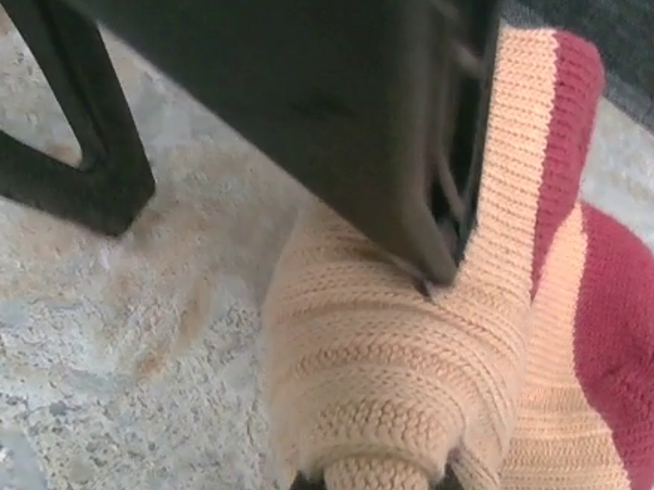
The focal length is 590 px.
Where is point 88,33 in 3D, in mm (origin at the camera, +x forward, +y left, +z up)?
(106, 42, 37)

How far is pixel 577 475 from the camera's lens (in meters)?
0.11

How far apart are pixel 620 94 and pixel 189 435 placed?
0.18 m

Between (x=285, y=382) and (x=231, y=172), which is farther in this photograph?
(x=231, y=172)

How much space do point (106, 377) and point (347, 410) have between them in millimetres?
61

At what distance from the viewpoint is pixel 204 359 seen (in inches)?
4.81

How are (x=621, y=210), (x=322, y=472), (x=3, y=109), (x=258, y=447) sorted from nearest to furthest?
1. (x=322, y=472)
2. (x=258, y=447)
3. (x=3, y=109)
4. (x=621, y=210)

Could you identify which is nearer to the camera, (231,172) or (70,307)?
(70,307)

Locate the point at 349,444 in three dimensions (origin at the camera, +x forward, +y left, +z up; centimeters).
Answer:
(7.3, -0.3, -2.5)

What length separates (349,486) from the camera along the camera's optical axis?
0.07 meters

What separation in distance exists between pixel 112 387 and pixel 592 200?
0.478 ft

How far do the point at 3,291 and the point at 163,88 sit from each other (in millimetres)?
64

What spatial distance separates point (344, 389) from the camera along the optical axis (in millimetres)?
77

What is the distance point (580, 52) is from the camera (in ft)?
0.31

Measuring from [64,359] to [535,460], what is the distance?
95 millimetres

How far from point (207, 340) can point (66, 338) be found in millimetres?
27

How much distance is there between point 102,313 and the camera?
121mm

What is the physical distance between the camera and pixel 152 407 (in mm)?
115

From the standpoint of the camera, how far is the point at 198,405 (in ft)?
0.39

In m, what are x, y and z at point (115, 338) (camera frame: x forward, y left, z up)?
(0.120, 0.043, -0.019)

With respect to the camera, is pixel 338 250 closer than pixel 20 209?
Yes

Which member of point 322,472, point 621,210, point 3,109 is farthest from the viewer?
point 621,210

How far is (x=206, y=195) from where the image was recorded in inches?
5.57
